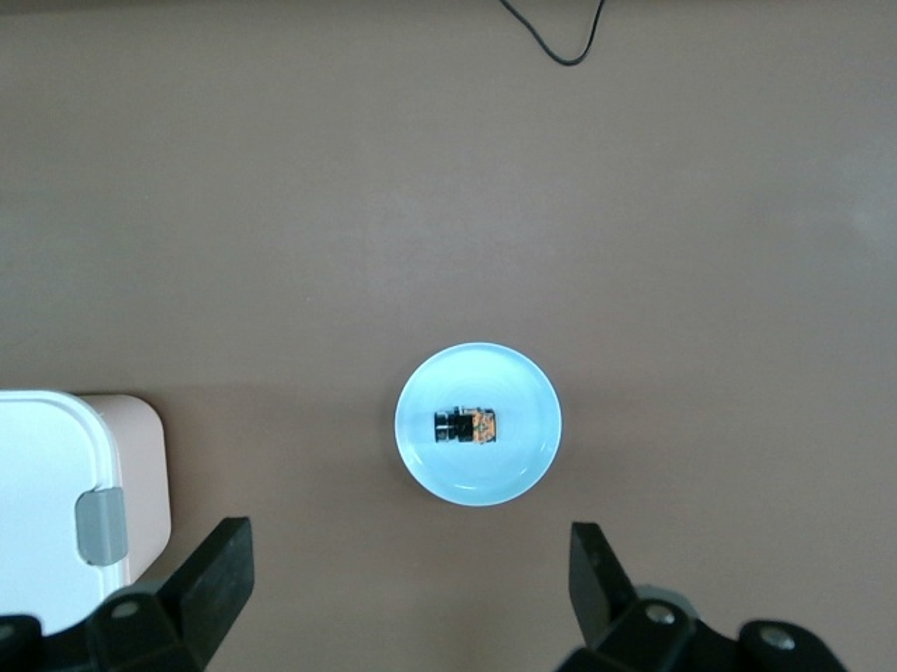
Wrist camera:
* **depth of the blue plate:** 61 centimeters
* **estimated width of the blue plate:** 18 centimeters
